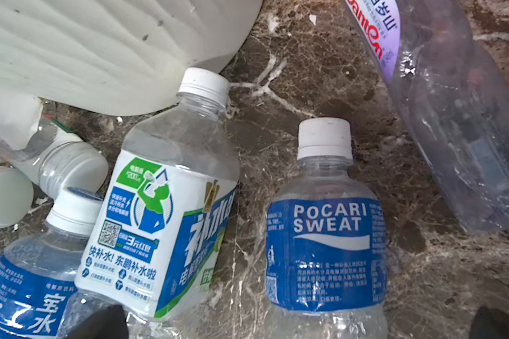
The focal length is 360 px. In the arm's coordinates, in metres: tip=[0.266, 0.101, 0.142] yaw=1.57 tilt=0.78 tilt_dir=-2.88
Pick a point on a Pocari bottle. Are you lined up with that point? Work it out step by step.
Pocari bottle: pixel (325, 275)
Spot straight below the gripper: (330, 290)
Gap right in the image ≈ -0.002 m
Gap up in the image ≈ 0.006 m
Image right, in the arm's axes = (cos(yaw), sin(yaw)) = (cos(1.57), sin(1.57)) = (0.001, 1.000)
Image up, in the arm's axes = (-sin(yaw), cos(yaw)) = (-1.000, 0.001)
Move = gap right * image right + gap up * image up = -0.002 * (0.001, 1.000) + 0.006 * (-1.000, 0.001) = (-0.006, -0.002) m
Goal = tip + move = (0.266, 0.101) + (-0.006, -0.002) = (0.260, 0.099) m
Length of the move = sqrt((-0.006)^2 + (-0.002)^2) = 0.006 m
Lined up (within 0.02 m)? 0.006 < 0.02, so yes
